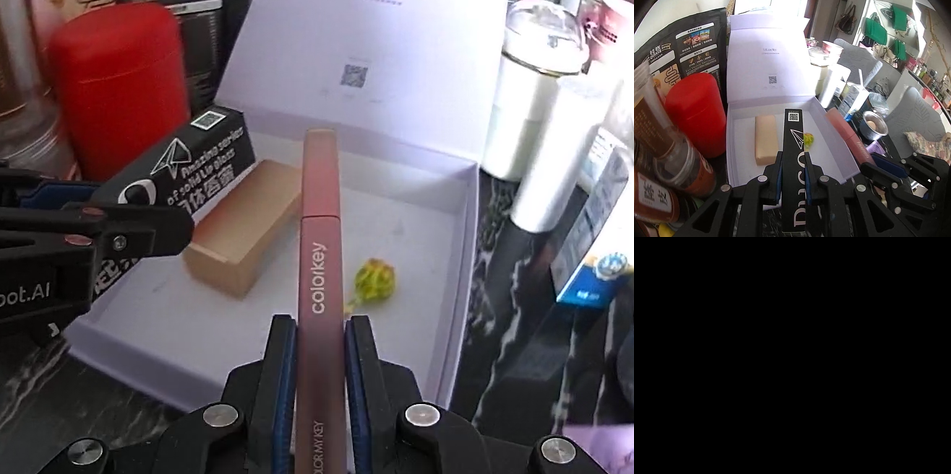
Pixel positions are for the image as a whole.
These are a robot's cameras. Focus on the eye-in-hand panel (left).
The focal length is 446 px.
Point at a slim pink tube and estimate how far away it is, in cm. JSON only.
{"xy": [319, 238], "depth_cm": 13.6}
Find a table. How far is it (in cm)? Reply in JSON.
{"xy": [532, 296], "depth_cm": 30.1}
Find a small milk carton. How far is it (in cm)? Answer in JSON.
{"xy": [604, 224], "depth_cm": 24.5}
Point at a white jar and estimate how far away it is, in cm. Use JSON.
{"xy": [525, 108], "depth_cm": 33.6}
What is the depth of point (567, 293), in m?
0.288
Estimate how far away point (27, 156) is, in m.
0.233
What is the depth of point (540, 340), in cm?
27.3
